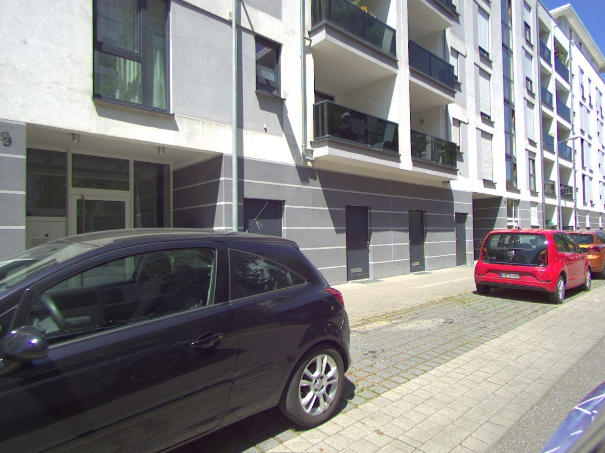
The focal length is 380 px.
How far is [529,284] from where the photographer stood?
7898 mm

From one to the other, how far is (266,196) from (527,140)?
61.7 ft

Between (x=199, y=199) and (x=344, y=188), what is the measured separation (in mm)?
4071

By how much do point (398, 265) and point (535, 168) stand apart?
1566 centimetres

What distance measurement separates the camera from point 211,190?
8.29 metres

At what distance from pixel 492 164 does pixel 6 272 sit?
19.5m

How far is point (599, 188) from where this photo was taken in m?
34.2

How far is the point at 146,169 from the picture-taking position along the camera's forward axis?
1114 cm

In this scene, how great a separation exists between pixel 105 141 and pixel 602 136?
42476mm

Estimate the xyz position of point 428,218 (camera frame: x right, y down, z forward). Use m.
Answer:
(4.49, -0.28, 13.71)

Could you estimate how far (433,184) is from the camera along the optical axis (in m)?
14.0

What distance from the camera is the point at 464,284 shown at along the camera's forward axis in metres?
10.1

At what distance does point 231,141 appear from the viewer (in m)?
8.03

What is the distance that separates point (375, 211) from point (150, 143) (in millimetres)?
6888

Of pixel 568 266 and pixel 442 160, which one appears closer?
pixel 568 266

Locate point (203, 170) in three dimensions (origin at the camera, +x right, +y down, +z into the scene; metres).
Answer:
(-2.30, -1.24, 8.53)

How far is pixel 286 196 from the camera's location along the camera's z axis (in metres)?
9.06

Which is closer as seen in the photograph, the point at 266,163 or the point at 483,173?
the point at 266,163

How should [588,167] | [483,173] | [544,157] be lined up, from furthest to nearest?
1. [588,167]
2. [544,157]
3. [483,173]

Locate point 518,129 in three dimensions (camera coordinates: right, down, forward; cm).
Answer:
(1156, -505, 2070)

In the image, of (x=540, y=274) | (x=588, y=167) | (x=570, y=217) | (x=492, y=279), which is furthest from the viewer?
(x=588, y=167)

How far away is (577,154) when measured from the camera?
29.3 metres

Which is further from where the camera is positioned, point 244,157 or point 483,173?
point 483,173
